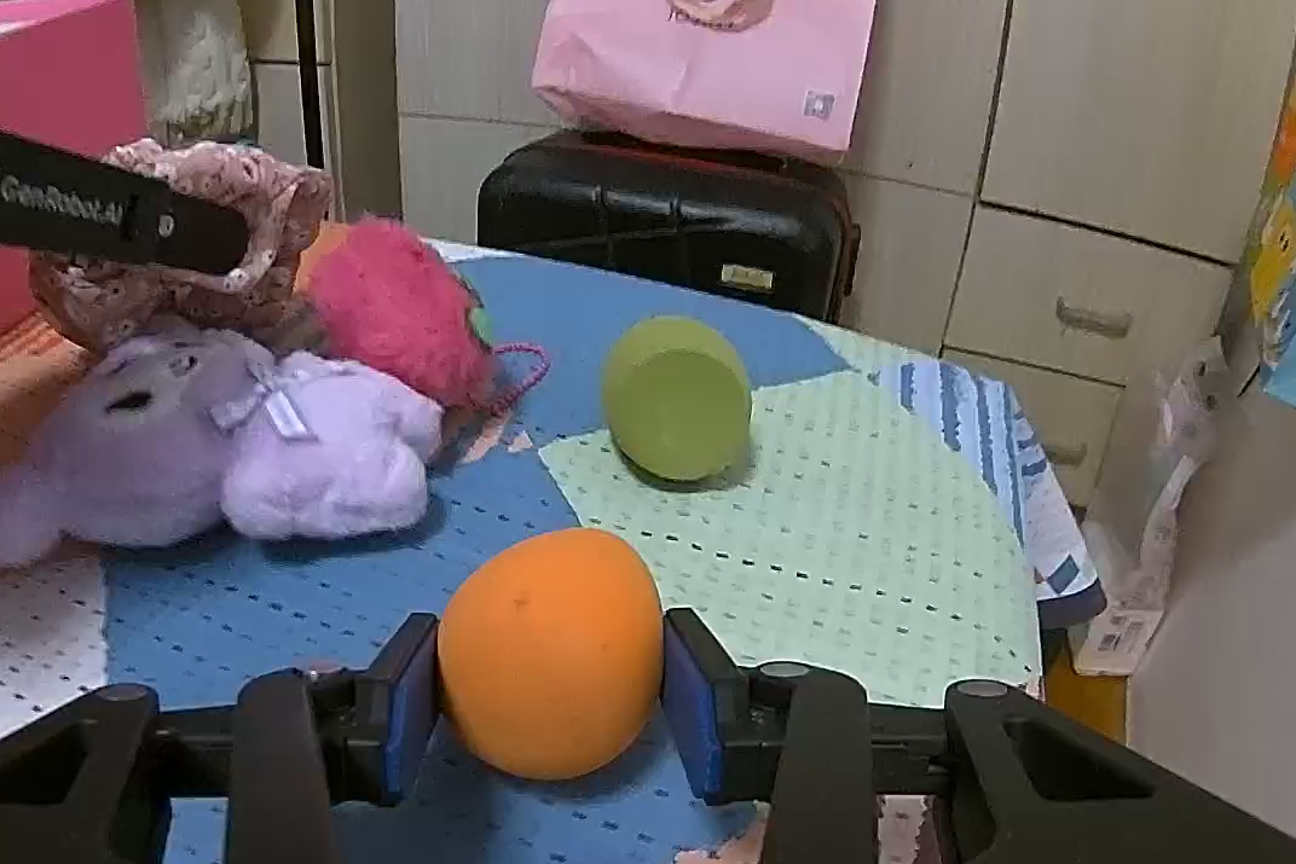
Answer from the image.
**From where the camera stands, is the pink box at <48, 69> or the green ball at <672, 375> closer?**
green ball

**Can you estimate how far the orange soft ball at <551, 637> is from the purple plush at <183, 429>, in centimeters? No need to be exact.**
12

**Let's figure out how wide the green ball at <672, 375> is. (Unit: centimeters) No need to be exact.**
4

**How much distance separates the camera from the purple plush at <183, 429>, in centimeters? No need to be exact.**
20

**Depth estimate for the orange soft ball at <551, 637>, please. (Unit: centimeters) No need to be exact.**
13

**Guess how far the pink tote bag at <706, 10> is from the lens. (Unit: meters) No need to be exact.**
0.78

